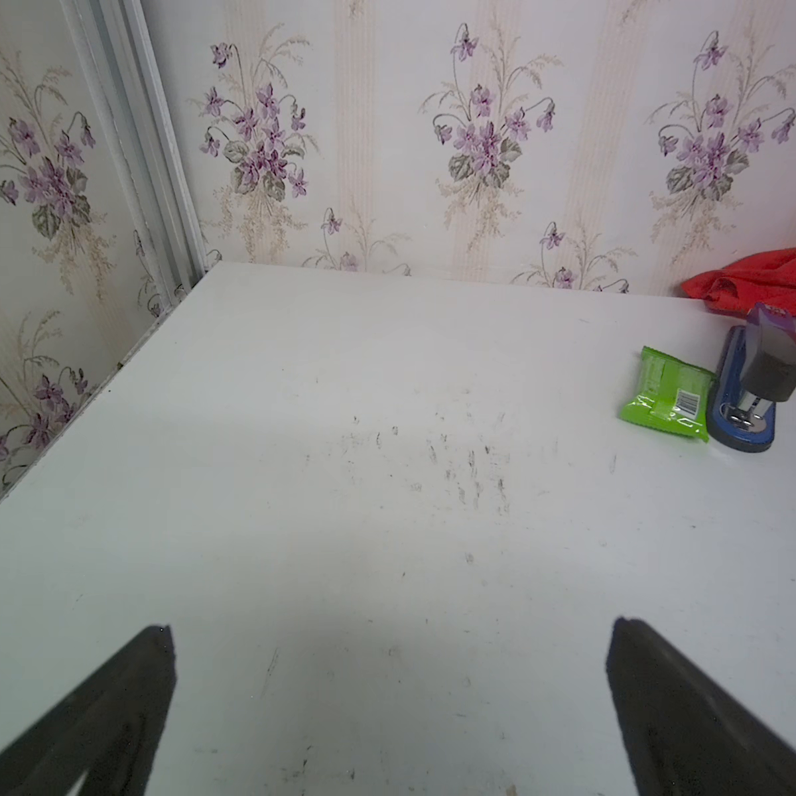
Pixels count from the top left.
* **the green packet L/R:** right
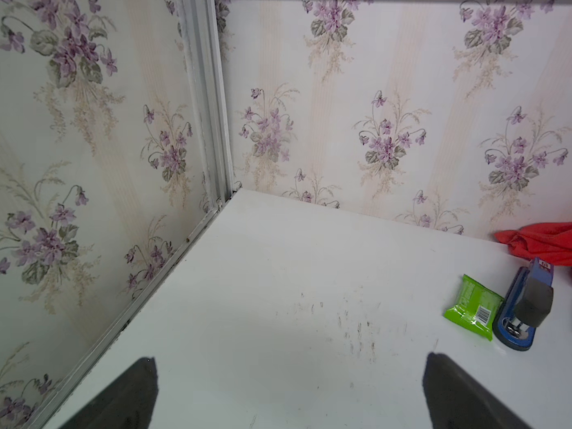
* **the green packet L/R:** right
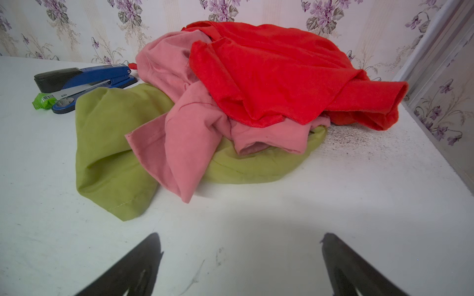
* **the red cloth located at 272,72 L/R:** right
